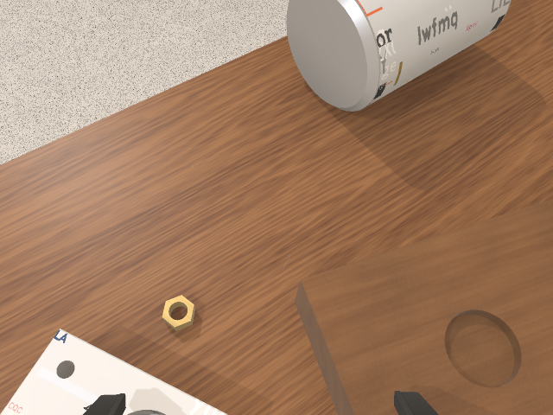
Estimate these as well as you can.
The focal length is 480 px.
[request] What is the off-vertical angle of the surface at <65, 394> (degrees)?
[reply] 90
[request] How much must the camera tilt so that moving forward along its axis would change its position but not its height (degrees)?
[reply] 60
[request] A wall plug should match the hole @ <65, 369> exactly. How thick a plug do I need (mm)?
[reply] 7
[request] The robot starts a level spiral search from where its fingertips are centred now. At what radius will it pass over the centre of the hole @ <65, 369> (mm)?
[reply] 74
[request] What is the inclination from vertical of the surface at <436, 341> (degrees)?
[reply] 90
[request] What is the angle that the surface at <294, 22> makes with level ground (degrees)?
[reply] 90
